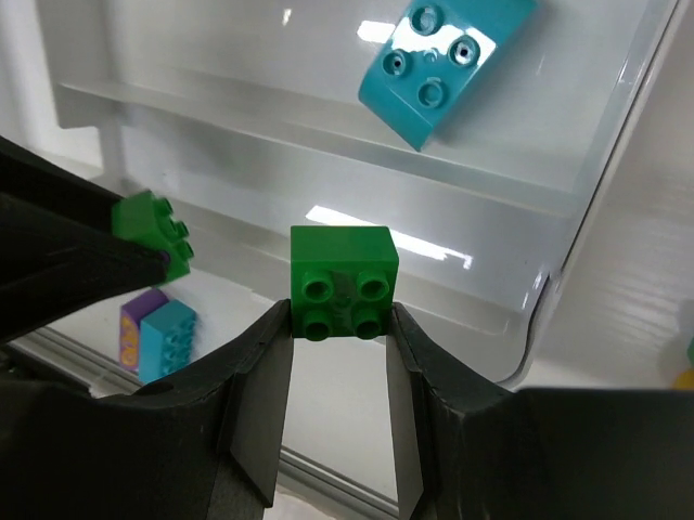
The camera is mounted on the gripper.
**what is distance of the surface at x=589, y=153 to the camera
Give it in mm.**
Around 165 millimetres.

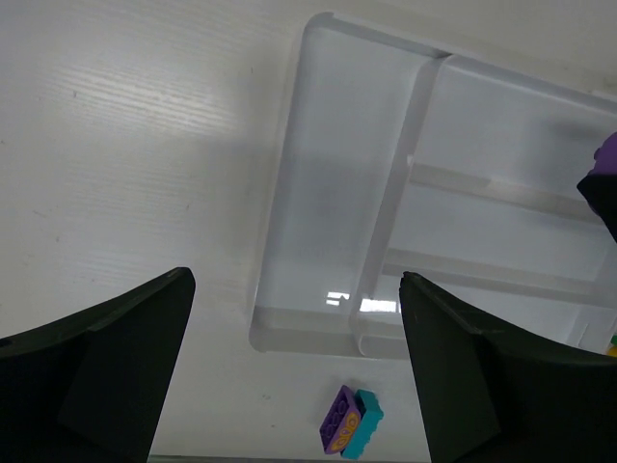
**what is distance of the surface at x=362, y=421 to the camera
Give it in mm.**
Around 381 millimetres.

